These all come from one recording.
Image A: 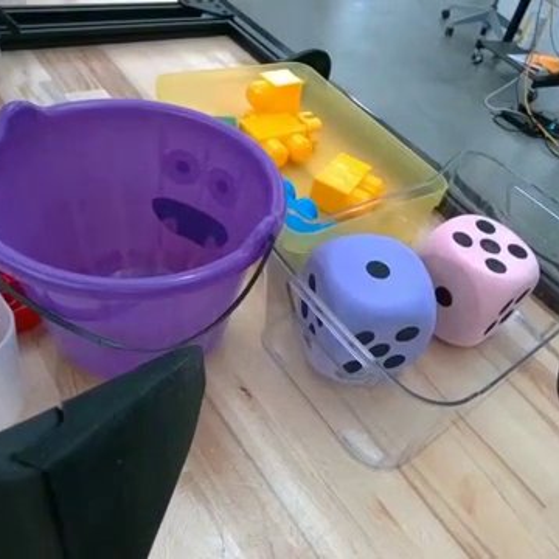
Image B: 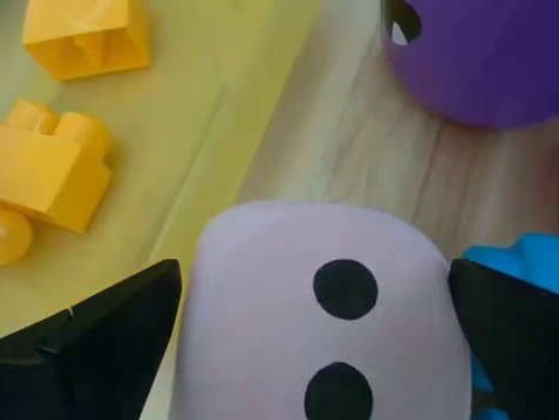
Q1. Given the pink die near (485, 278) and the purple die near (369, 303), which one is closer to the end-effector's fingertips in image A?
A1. The purple die

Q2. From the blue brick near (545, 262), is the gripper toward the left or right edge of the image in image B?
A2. Left

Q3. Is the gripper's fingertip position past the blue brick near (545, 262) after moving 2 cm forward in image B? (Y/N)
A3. N

